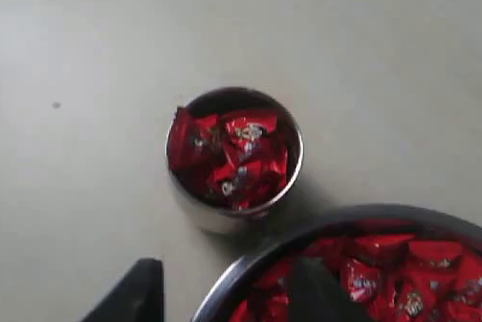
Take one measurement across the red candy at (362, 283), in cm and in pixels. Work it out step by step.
Real size: about 2.2 cm
Edges: (341, 275), (378, 289)
Size in pixels = sqrt((378 - 341)^2 + (289 - 275)^2) = 40 px
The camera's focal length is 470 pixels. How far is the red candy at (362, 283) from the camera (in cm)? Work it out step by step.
Distance from the camera = focal length * real size / size in pixels = 470 * 2.2 / 40 = 25.9 cm
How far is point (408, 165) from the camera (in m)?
0.304
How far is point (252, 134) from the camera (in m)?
0.232
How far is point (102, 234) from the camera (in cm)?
29.0
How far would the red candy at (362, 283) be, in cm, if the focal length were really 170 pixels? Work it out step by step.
Distance from the camera = focal length * real size / size in pixels = 170 * 2.2 / 40 = 9.4 cm
